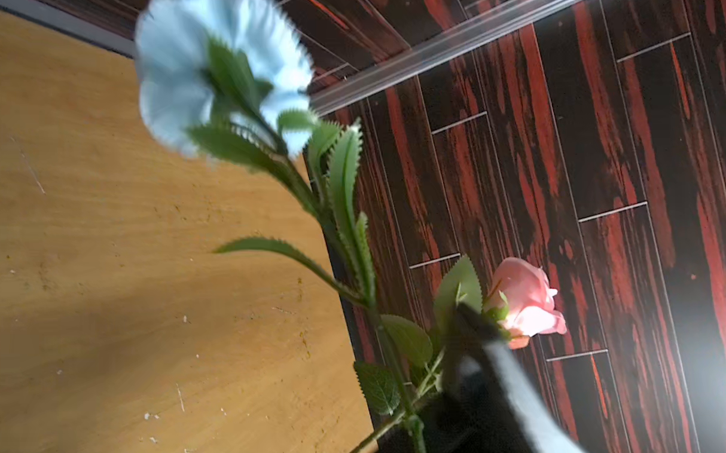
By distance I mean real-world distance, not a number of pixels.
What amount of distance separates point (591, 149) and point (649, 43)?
17.7 centimetres

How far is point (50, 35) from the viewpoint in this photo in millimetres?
495

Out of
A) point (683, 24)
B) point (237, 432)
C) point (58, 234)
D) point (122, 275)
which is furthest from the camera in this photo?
point (683, 24)

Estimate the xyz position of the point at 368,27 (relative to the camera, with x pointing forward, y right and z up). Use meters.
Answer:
(0.681, 0.016, 0.290)

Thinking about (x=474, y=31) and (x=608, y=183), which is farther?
(x=474, y=31)

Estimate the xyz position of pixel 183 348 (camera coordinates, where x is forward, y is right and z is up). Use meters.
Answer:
(0.506, -0.213, -0.142)

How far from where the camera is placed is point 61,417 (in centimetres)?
38.3

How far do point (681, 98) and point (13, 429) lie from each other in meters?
0.92

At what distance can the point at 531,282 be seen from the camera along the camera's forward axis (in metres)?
0.27

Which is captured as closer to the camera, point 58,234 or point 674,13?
point 58,234

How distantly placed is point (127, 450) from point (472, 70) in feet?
2.45

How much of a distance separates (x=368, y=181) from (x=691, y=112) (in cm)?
58.2

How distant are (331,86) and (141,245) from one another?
49.3 centimetres

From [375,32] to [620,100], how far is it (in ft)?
1.40

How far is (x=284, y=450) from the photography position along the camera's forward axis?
0.59m

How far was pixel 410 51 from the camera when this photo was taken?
2.584ft

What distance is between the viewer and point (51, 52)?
0.49 metres

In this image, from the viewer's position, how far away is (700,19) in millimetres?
615

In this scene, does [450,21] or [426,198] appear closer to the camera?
[450,21]

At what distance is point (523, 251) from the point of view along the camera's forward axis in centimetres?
72.6

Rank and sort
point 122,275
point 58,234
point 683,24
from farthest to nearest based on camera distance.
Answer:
point 683,24 → point 122,275 → point 58,234

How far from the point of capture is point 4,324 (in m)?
0.38

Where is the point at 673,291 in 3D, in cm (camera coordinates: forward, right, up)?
(61.8, 53.5, -10.4)
